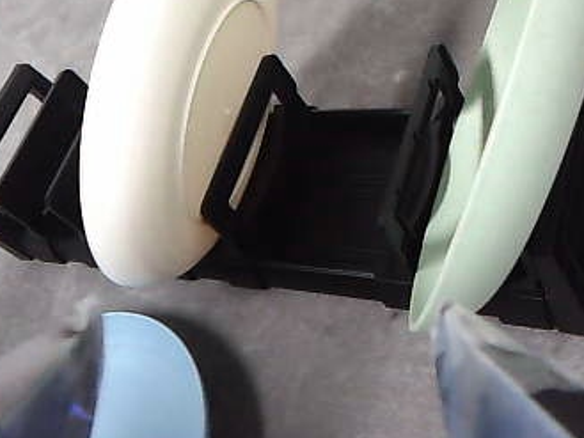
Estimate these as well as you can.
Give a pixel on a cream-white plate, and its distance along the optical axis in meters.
column 178, row 112, 0.346m
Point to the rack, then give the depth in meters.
column 329, row 201, 0.463m
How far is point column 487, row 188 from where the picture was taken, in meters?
0.244m
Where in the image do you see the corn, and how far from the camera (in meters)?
Not in the image
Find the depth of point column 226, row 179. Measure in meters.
0.419m
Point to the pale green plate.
column 524, row 87
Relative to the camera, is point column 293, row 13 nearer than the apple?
Not found
